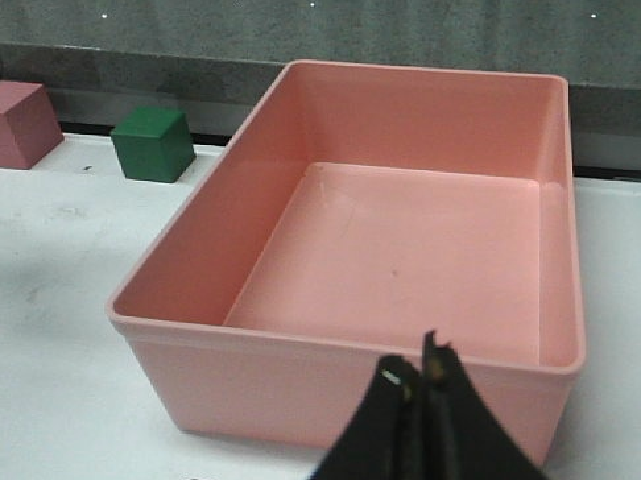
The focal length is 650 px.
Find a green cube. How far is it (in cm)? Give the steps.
Position in the image: (152, 140)
Endpoints: (143, 107), (163, 181)
Size in pixels = √((163 − 143)² + (181 − 107)²) = 77 px
Real size ≈ 7.1 cm
Depth = focal length × real size / size in pixels = 650 × 7.1 / 77 = 59.9 cm
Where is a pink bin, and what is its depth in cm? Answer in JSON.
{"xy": [383, 206], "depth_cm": 56.4}
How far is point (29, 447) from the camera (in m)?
0.39
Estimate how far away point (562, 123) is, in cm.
49.1
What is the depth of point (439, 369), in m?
0.10
